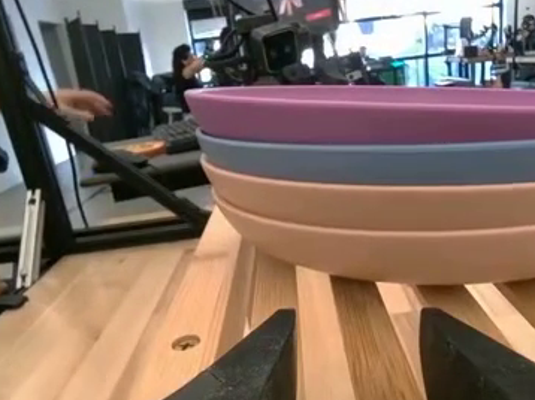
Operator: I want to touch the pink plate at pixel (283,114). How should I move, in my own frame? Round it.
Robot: 2 cm to the left, then 4 cm up, then 4 cm forward.
